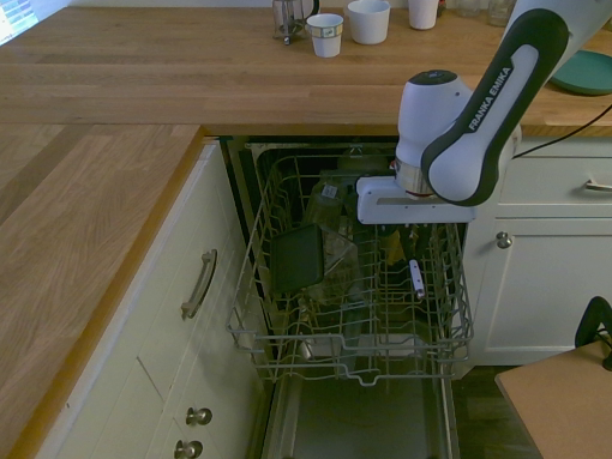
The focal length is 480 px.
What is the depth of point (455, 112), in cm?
66.3
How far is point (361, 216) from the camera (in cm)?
77.6
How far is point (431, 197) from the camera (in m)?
0.753
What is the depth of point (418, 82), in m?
0.659
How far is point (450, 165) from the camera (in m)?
0.578
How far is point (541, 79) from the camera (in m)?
0.512
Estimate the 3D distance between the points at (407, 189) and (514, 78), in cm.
26.8
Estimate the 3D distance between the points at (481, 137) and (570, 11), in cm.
16.0
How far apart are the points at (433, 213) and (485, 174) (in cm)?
22.5
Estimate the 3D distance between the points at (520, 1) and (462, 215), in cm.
36.7
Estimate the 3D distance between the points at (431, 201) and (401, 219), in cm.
5.8
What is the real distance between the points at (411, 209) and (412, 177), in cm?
7.7
